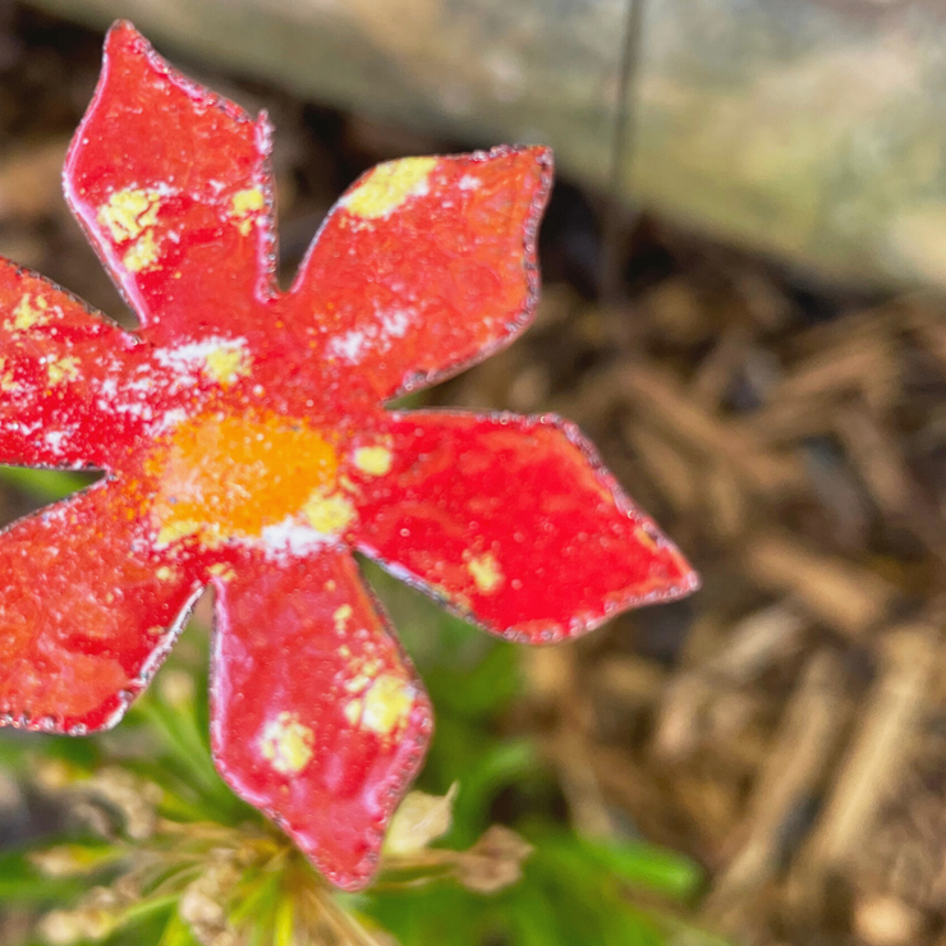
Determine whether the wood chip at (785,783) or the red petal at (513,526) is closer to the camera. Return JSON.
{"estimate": "red petal"}

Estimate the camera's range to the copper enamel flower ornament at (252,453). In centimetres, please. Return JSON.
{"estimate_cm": 15.9}

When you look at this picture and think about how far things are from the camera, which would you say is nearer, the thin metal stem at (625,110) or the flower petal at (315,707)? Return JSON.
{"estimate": "flower petal"}

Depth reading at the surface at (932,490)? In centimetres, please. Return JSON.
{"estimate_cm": 28.5}

